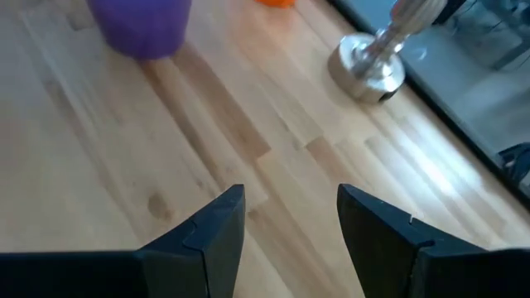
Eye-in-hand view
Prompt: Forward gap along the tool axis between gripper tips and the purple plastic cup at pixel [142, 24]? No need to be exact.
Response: approx. 24 centimetres

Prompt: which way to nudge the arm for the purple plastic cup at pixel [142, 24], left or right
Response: left

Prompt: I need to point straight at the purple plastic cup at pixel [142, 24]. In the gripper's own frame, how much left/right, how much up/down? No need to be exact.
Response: left: 16 centimetres, up: 8 centimetres

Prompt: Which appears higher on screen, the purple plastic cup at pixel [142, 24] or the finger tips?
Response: the purple plastic cup at pixel [142, 24]

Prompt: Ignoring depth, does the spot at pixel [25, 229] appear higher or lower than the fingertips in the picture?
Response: lower

